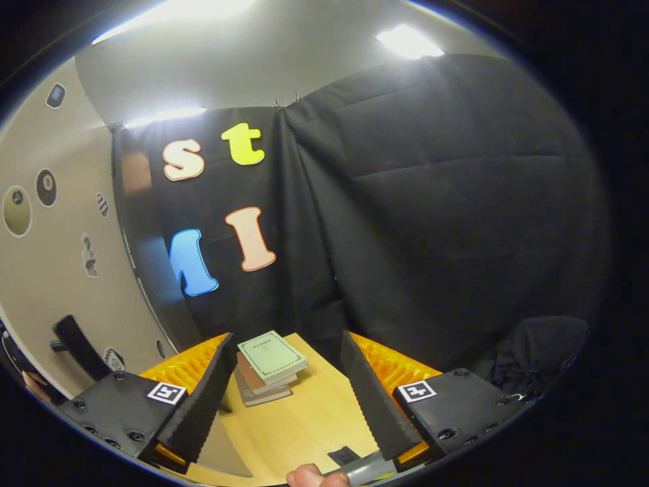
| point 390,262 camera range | 0.41 m |
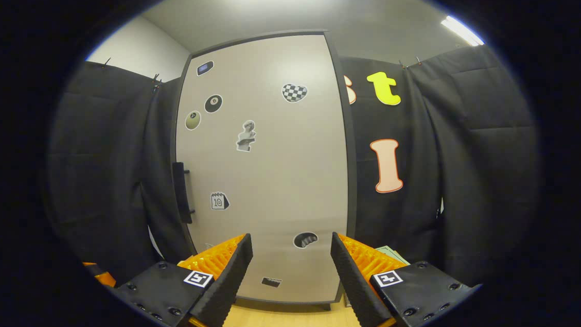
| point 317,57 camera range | 0.28 m |
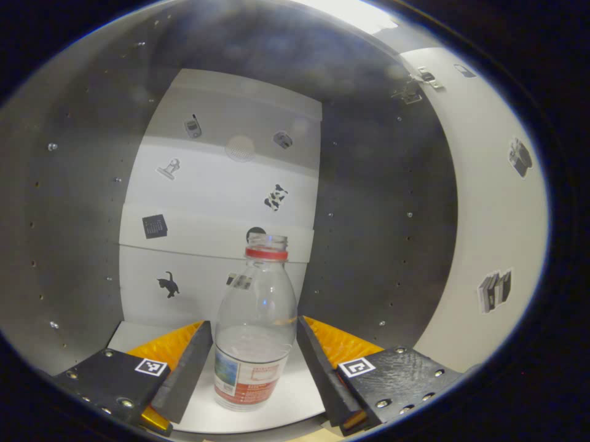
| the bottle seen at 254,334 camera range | 0.11 m |
